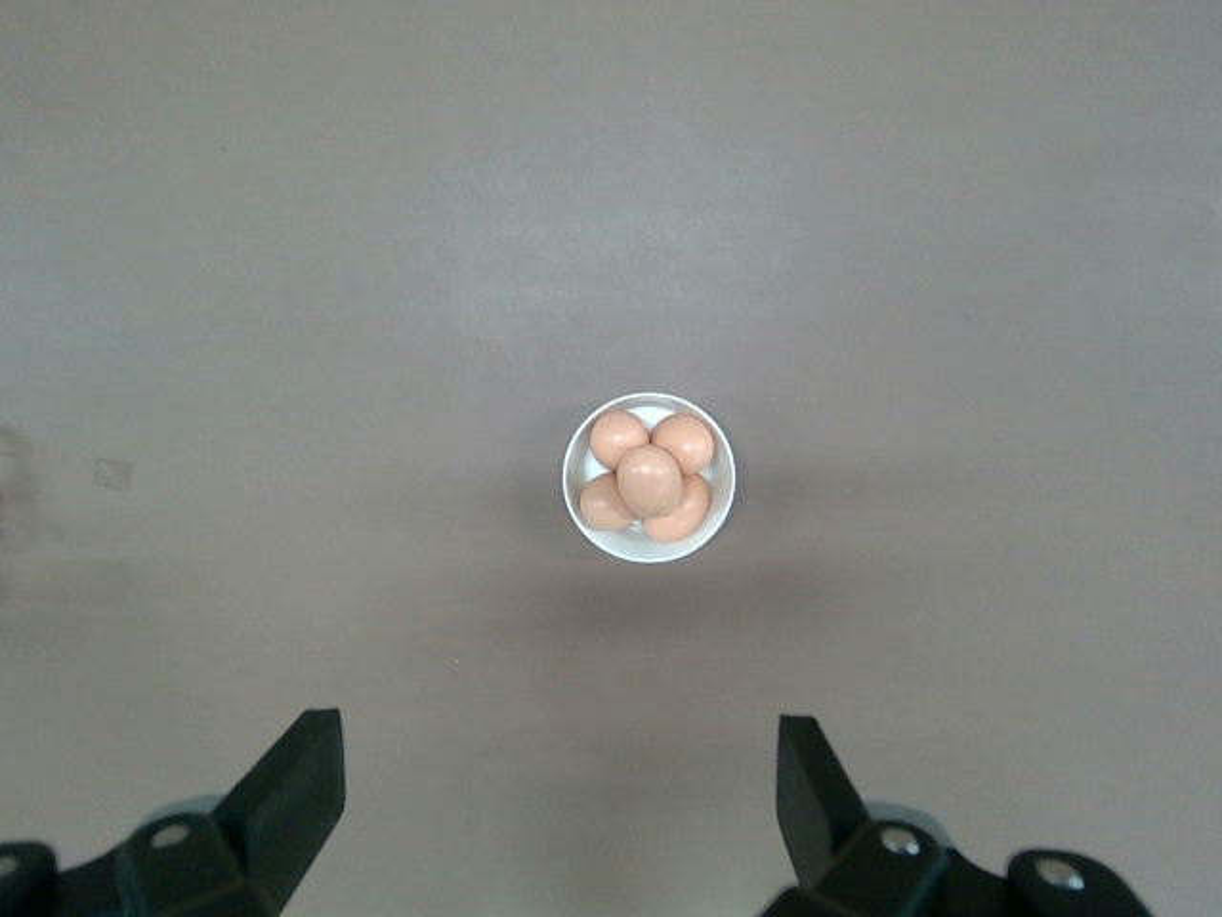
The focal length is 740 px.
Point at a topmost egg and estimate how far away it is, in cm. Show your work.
Location: (617, 430)
Edges: (594, 453), (637, 418)
Apparent span = √((637 − 594)² + (453 − 418)²) = 55 px
Physical span ≈ 3.8 cm
Depth = focal length × physical span ÷ apparent span = 740 × 3.8 ÷ 55 = 51.1 cm
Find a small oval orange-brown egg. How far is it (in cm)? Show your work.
Location: (673, 526)
Edges: (657, 540), (707, 485)
Apparent span = √((707 − 657)² + (540 − 485)²) = 74 px
Physical span ≈ 5.2 cm
Depth = focal length × physical span ÷ apparent span = 740 × 5.2 ÷ 74 = 52.0 cm
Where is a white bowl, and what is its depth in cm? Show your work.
Location: (631, 545)
Edges: (564, 478), (734, 478)
Apparent span = 734 − 564 = 170 px
Physical span ≈ 12.0 cm
Depth = focal length × physical span ÷ apparent span = 740 × 12.0 ÷ 170 = 52.2 cm
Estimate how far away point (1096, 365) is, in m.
0.541
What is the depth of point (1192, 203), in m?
0.522
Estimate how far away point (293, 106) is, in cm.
52.7
